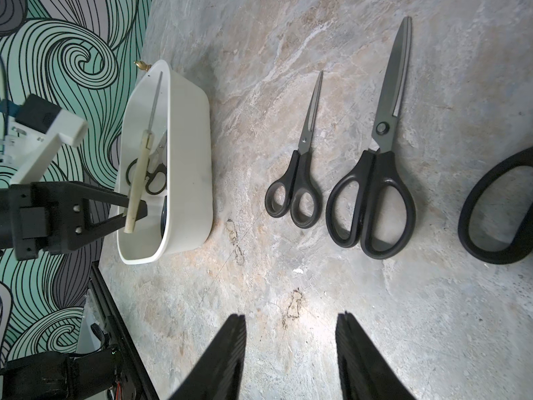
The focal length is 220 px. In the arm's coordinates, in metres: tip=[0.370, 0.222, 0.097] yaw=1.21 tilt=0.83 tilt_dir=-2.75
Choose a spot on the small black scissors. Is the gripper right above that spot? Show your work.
Small black scissors: at (294, 181)
Where the gripper would land: (364, 280)
Gap right in the picture ≈ -0.061 m
Gap up in the picture ≈ 0.077 m
Picture right, in the arm's axes = (cos(yaw), sin(yaw)) = (cos(1.21), sin(1.21)) = (0.353, 0.936)
Picture up, in the arm's axes = (-sin(yaw), cos(yaw)) = (-0.936, 0.353)
Move = gap right · picture right + gap up · picture up = -0.061 · (0.353, 0.936) + 0.077 · (-0.936, 0.353) = (-0.094, -0.030) m
Target = tip + move = (0.370, 0.222) + (-0.094, -0.030) = (0.276, 0.192) m
Length of the move = √((-0.094)² + (-0.030)²) = 0.099 m
Lined up (within 0.02 m)? 0.099 ≥ 0.02, so no
